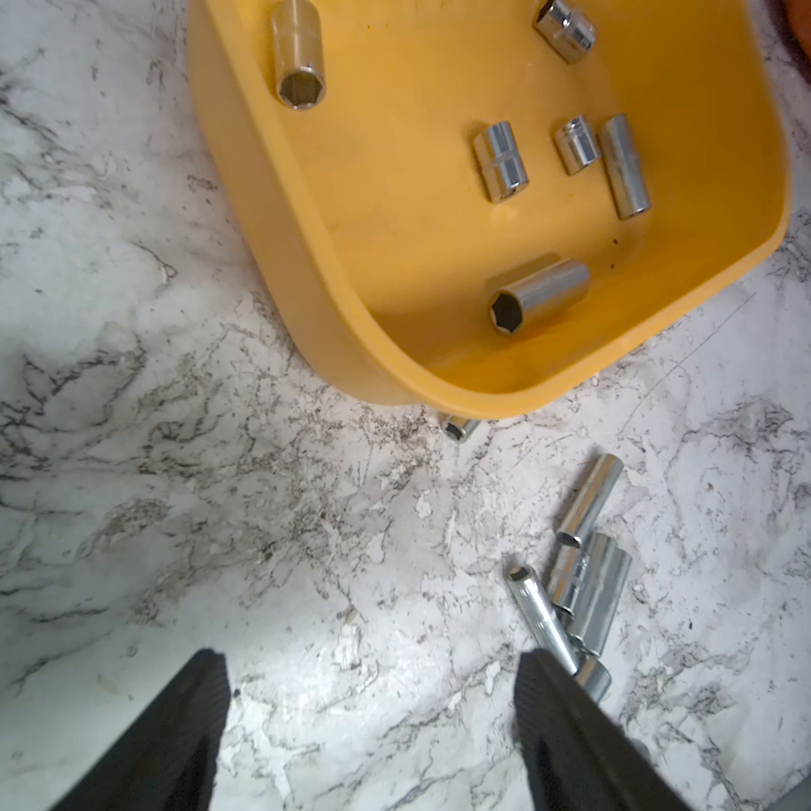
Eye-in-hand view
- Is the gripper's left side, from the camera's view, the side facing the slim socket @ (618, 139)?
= no
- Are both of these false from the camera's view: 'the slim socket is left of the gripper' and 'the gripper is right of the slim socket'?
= yes
